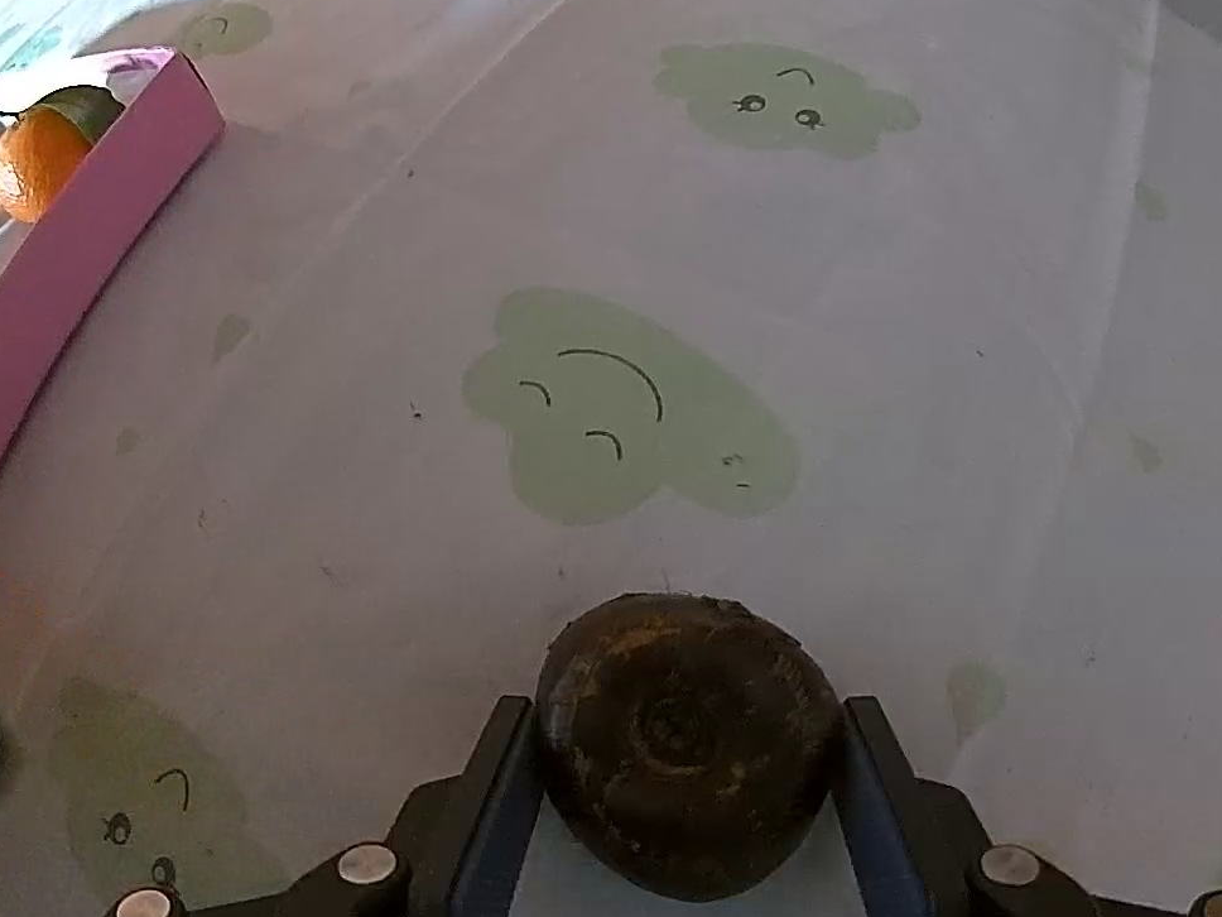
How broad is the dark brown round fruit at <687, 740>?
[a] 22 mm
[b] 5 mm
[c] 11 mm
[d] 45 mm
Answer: [d]
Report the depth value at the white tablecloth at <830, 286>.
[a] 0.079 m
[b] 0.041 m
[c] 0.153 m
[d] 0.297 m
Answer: [c]
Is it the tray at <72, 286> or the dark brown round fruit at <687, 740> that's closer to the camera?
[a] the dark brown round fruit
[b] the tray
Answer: [a]
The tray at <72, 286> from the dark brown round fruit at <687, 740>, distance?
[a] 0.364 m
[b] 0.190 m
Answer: [b]
